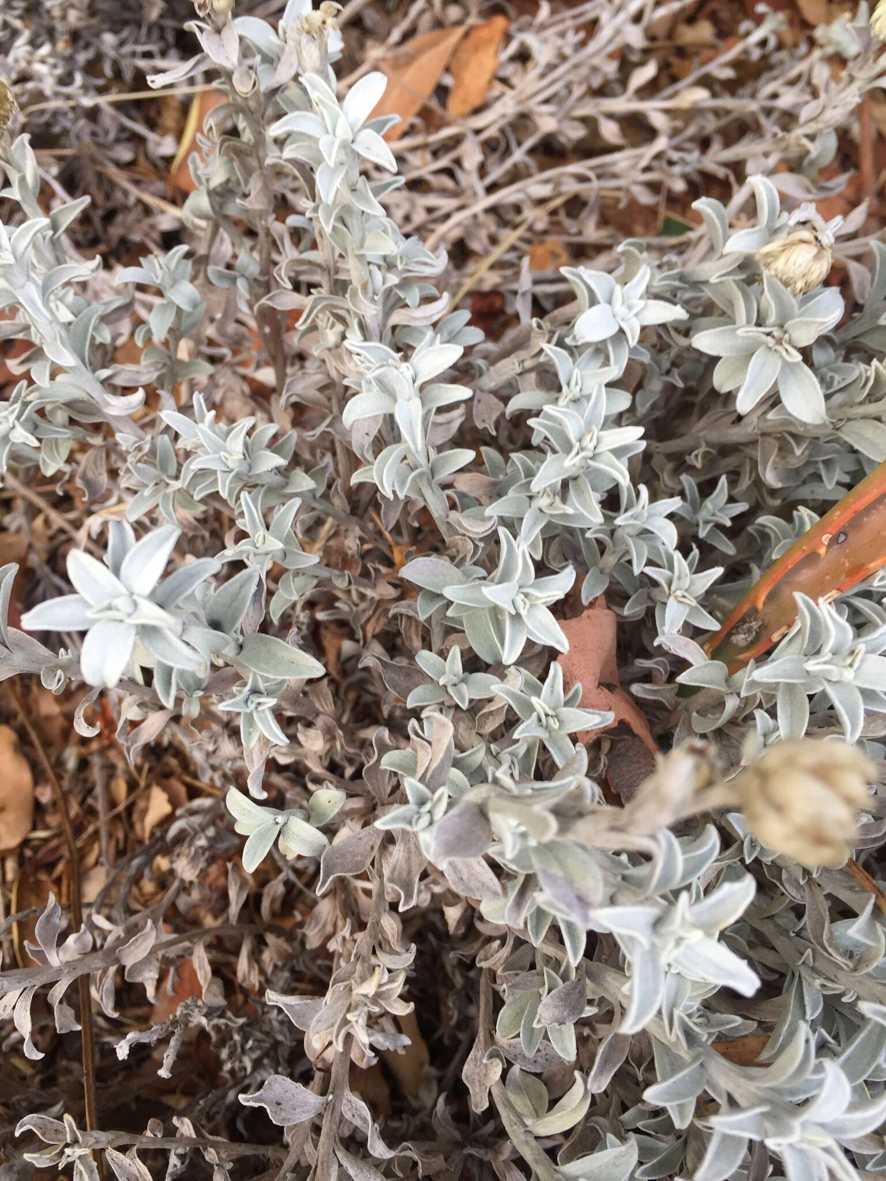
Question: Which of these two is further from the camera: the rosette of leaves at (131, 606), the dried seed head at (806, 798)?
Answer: The rosette of leaves.

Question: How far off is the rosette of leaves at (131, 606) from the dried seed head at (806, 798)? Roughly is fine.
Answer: 5 inches.

